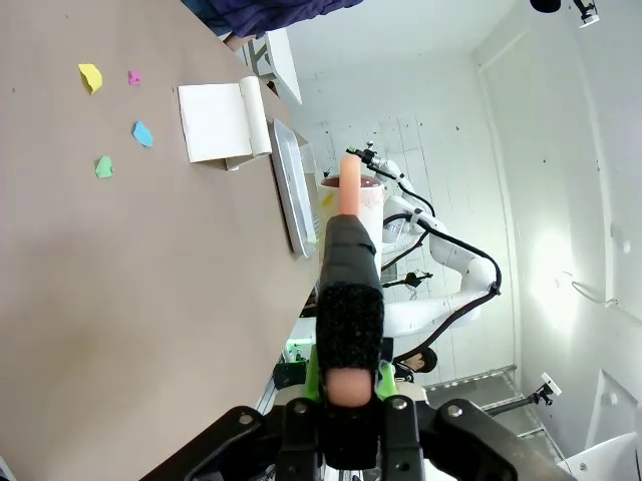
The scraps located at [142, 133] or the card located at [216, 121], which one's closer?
the scraps
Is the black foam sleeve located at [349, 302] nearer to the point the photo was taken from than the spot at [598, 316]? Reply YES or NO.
YES
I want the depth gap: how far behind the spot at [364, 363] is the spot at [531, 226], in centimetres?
305.3 cm
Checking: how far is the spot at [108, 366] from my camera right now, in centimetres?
22.2 cm
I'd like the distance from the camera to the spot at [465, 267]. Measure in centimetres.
109.6 cm
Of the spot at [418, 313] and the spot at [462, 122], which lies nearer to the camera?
the spot at [418, 313]
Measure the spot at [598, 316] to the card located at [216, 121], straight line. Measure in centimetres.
290.1 cm
